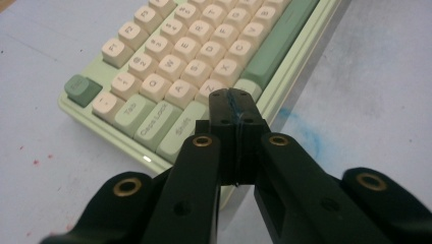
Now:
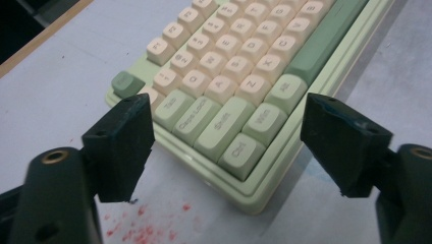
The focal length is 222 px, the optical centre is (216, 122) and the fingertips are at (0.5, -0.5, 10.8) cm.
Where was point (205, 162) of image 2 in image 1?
[166, 165]
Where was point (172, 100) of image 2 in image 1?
[132, 105]
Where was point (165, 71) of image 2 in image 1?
[123, 75]
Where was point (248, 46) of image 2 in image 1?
[206, 49]
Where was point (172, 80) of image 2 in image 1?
[131, 85]
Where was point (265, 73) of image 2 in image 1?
[223, 78]
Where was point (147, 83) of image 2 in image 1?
[104, 87]
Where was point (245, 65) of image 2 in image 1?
[203, 69]
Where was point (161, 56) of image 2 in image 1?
[118, 58]
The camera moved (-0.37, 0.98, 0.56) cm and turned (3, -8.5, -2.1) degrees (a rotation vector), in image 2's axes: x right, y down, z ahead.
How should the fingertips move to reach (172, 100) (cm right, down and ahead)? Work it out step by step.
Match in image 1: (132, 105)
Lens distortion: small
With the camera's turn undone = (132, 105) rotated by (-3, 8.5, 2.1) degrees = (169, 115)
Disparity in y = 115 - 100 = 15 px
Pixels from centre = 115 - 122 = -7 px
Depth = (focal length * move down - pixels from centre * move ahead) / disparity = (222 * 0.98 - (-7) * 0.56) / 15 = (217.56 - (-3.92)) / 15 = 221.48 / 15 = 14.8 cm
Right of the camera = (x - centre x) * depth / focal length = (172 - 216) * 14.8 / 222 = -2.9 cm
Down from the camera = (y - centre y) * depth / focal length = (100 - 122) * 14.8 / 222 = -1.5 cm
From the fingertips = (right, down, depth) - fingertips = (-2.9, -1.5, 14.8) - (0.5, -0.5, 10.8) = (-3.4, -1.0, 4.0) cm
Between the fingers? no
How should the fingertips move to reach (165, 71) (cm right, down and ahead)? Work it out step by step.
Match in image 1: (123, 75)
Lens distortion: small
With the camera's turn undone = (123, 75) rotated by (-3, 8.5, 2.1) degrees = (162, 86)
Disparity in y = 86 - 71 = 15 px
Pixels from centre = 86 - 122 = -36 px
Depth = (focal length * move down - pixels from centre * move ahead) / disparity = (222 * 0.98 - (-36) * 0.56) / 15 = (217.56 - (-20.16)) / 15 = 237.72 / 15 = 15.8 cm
Right of the camera = (x - centre x) * depth / focal length = (165 - 216) * 15.8 / 222 = -3.6 cm
Down from the camera = (y - centre y) * depth / focal length = (71 - 122) * 15.8 / 222 = -3.6 cm
From the fingertips = (right, down, depth) - fingertips = (-3.6, -3.6, 15.8) - (0.5, -0.5, 10.8) = (-4.1, -3.1, 5.0) cm
Between the fingers? no
